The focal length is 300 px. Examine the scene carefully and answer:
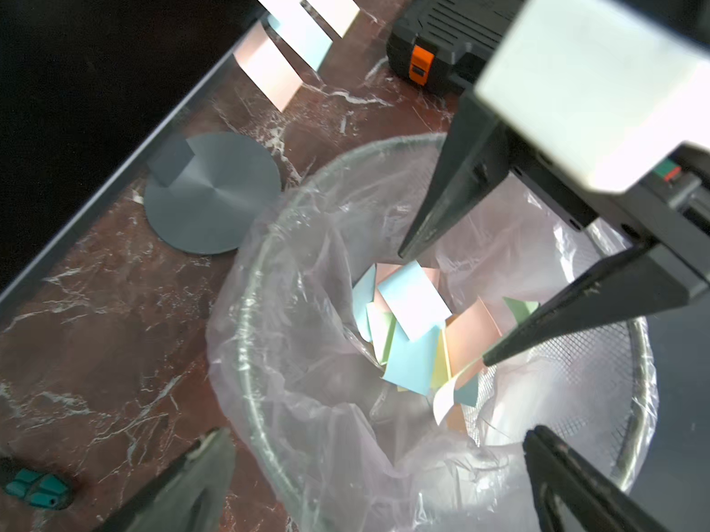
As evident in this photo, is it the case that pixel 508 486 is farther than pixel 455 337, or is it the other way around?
pixel 455 337

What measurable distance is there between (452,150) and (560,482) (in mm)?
115

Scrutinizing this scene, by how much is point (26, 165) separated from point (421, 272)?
0.325 meters

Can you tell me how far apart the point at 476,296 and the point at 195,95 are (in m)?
0.344

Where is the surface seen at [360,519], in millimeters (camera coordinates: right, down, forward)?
(3, 116, 148)

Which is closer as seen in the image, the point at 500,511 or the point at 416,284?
the point at 500,511

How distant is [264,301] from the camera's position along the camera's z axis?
180 mm

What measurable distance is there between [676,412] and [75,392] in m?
0.806

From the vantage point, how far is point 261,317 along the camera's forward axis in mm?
178

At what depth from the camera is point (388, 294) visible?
0.339 m

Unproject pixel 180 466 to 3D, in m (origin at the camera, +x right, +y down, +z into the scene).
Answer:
(-0.042, 0.046, 0.078)

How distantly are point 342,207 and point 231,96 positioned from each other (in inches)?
18.24

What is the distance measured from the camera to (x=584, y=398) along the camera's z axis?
7.37 inches

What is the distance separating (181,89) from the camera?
30.7 cm

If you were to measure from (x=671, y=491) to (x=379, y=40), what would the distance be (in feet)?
2.694

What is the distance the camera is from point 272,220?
18.4 centimetres

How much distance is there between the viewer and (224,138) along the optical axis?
0.508 m

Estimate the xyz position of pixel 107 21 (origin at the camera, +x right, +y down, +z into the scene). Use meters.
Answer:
(-0.175, -0.163, 0.230)

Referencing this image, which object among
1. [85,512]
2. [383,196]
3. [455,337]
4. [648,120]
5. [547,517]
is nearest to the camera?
[648,120]

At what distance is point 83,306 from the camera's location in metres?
0.442

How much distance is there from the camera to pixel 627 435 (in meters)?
0.156

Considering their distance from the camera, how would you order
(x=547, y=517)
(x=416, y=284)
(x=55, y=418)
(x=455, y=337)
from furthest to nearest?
(x=55, y=418)
(x=416, y=284)
(x=455, y=337)
(x=547, y=517)

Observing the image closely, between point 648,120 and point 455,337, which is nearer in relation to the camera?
point 648,120
